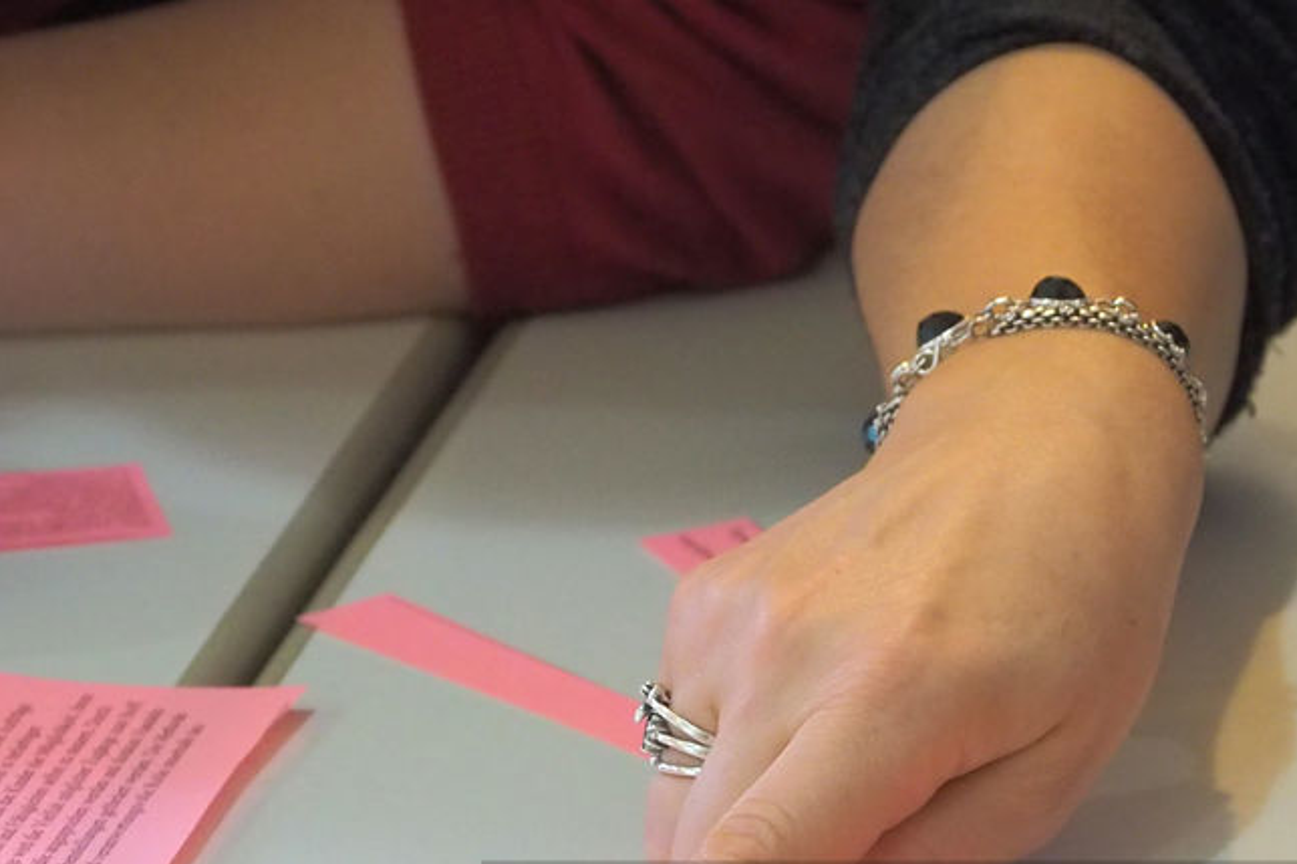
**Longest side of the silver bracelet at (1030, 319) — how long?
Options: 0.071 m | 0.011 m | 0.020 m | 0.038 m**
0.071 m

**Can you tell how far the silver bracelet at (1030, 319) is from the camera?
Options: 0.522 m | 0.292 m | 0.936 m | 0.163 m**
0.936 m

